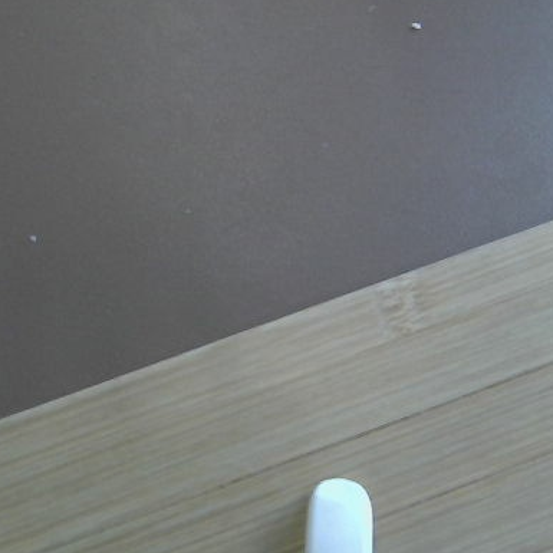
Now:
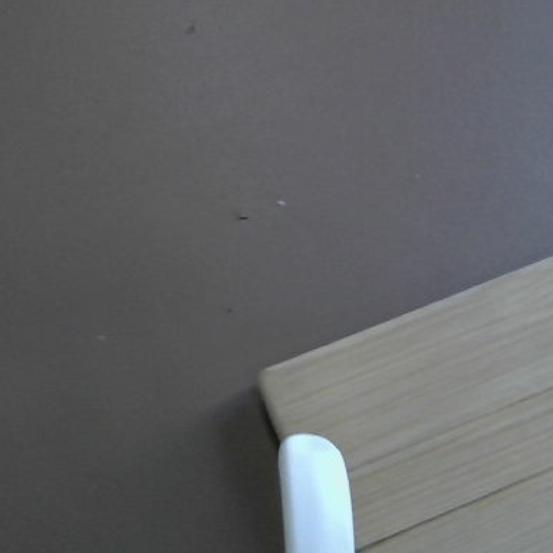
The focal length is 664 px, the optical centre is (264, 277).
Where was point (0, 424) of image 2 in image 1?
out of view
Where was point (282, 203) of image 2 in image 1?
[33, 238]
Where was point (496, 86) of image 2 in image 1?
[289, 112]
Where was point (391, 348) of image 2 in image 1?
[98, 414]
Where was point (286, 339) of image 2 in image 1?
[9, 395]
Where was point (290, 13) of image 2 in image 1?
[79, 26]
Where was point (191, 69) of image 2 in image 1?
out of view
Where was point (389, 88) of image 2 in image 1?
[172, 111]
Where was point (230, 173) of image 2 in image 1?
out of view
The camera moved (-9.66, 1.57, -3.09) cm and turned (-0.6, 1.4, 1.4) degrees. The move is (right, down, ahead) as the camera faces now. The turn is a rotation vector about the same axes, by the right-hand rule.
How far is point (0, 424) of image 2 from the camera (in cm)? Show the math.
Same point in image 1: out of view, so can't triangulate
Estimated depth ≈ 24.2 cm
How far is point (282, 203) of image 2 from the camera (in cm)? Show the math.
Same point in image 1: (33, 238)
Lens distortion: small
With the camera's turn undone = (33, 238) rotated by (0.6, -1.4, -1.4) degrees = (14, 237)
Shift in x = 14 - 282 = -268 px
Pixels from centre = 14 - 264 = -250 px
Depth = (focal length × move right - pixels from centre × move ahead) / shift = (664 × (-9.66) - (-250) × (-3.09)) / (-268) = (-6414.24 - 772.5) / (-268) = -7186.74 / (-268) = 26.8 cm
